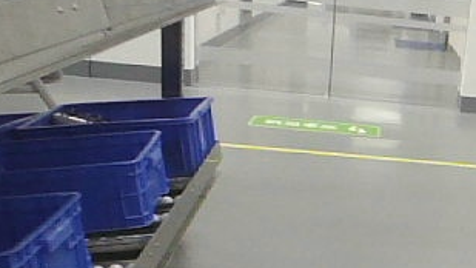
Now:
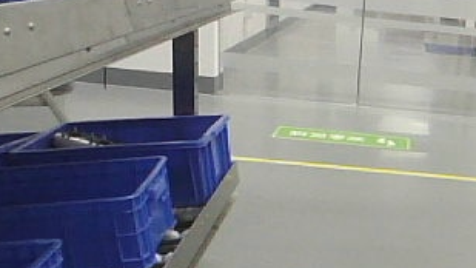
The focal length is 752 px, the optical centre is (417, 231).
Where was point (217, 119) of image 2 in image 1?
[203, 100]
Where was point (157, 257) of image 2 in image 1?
[155, 217]
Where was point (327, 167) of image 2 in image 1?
[302, 152]
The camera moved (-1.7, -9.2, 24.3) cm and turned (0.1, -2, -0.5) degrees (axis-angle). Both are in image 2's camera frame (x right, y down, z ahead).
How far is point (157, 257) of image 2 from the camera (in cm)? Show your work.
Match in image 1: (155, 217)
Lens distortion: small
With the camera's turn undone = (155, 217) rotated by (-0.1, 2, 0.5) degrees = (184, 216)
Disparity in y = 216 - 257 = -41 px
Pixels from centre = 216 - 231 = -15 px
Depth = (focal length × move down - pixels from centre × move ahead) / disparity = (752 × (-9.2) - (-15) × 24.3) / (-41) = (-6918.4 - (-364.5)) / (-41) = -6553.9 / (-41) = 159.9 cm
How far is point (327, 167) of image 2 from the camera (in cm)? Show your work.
Match in image 1: (302, 152)
Lens distortion: small
With the camera's turn undone = (302, 152) rotated by (-0.1, 2, 0.5) degrees = (329, 153)
Disparity in y = 153 - 167 = -14 px
Pixels from centre = 153 - 231 = -78 px
Depth = (focal length × move down - pixels from centre × move ahead) / disparity = (752 × (-9.2) - (-78) × 24.3) / (-14) = (-6918.4 - (-1895.4)) / (-14) = -5023 / (-14) = 358.8 cm
